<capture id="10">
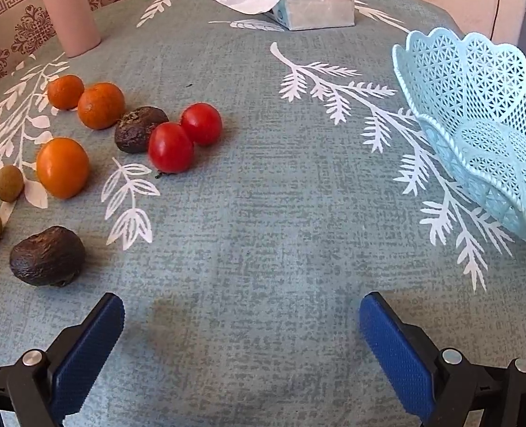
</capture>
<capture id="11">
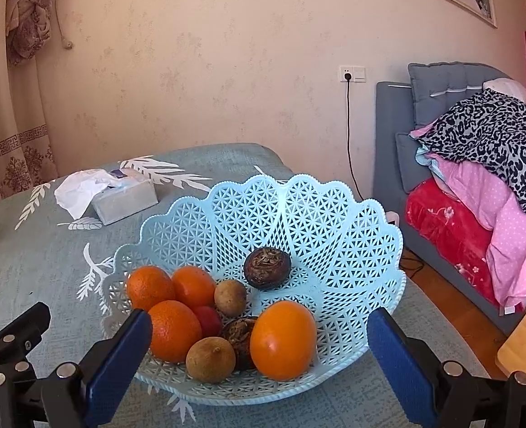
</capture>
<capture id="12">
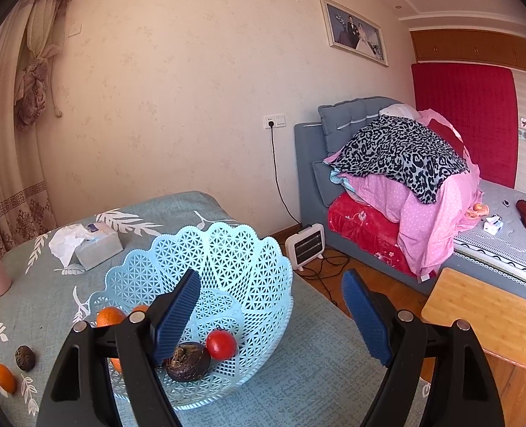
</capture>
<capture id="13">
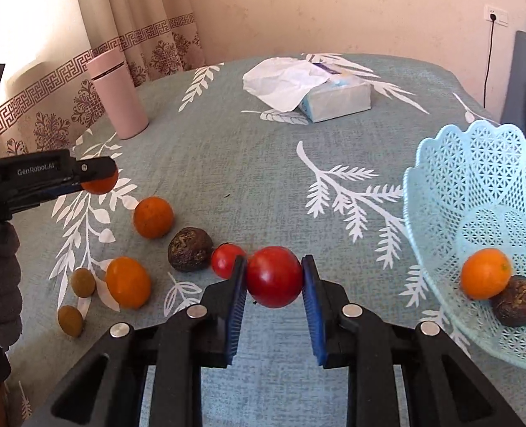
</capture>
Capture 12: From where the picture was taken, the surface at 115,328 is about 6.3 cm away.
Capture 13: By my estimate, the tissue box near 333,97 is 29.1 cm from the camera.
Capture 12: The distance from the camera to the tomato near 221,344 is 15.5 cm.
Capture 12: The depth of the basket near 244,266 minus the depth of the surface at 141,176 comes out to -87.7 cm.
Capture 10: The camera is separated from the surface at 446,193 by 15.0 cm.
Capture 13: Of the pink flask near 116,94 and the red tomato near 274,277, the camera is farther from the pink flask.
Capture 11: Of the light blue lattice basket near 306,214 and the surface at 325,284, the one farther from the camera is the light blue lattice basket near 306,214.
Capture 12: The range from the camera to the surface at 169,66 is 99.6 cm.
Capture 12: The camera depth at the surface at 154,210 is 49.9 cm.
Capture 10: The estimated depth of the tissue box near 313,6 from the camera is 27.0 cm.
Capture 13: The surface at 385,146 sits 26.0 cm from the camera.
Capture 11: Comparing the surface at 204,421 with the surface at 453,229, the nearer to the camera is the surface at 204,421.
